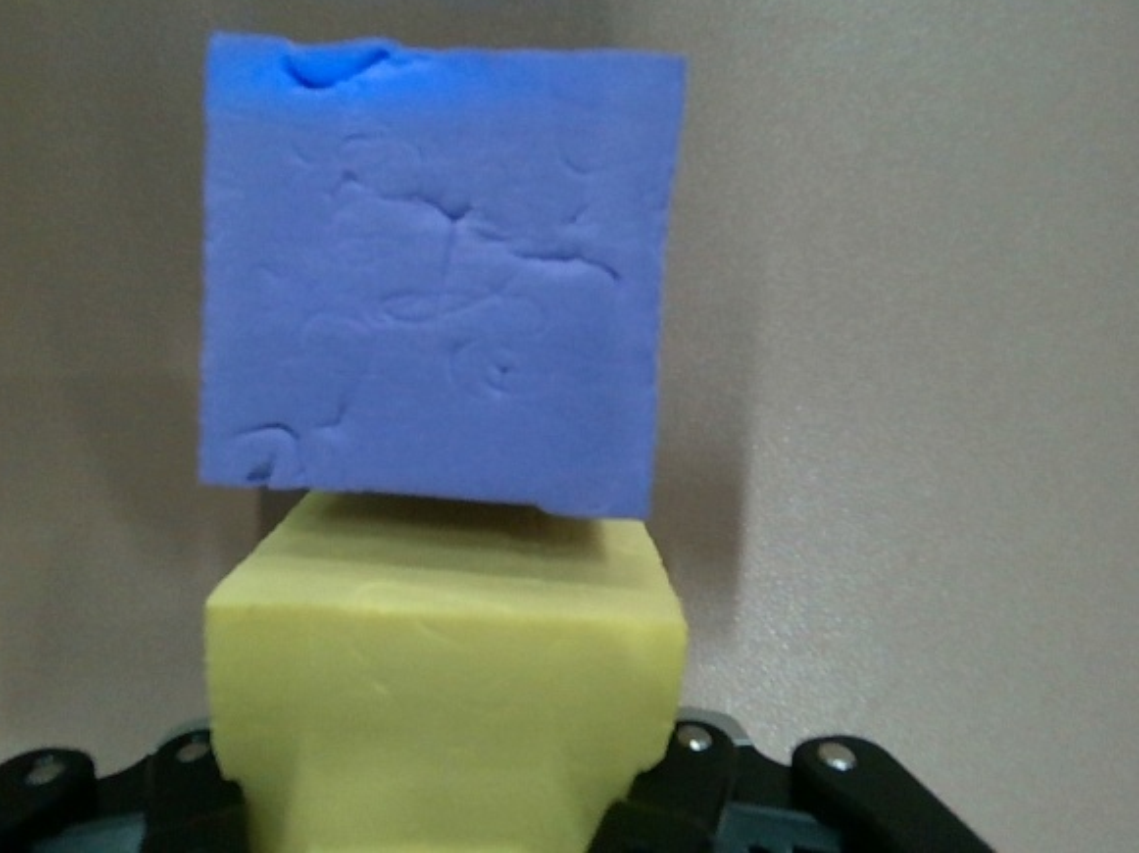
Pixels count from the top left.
Input: The purple block at <430, 318> less wide than 3.7 inches?
(1) Yes
(2) No
Output: (1)
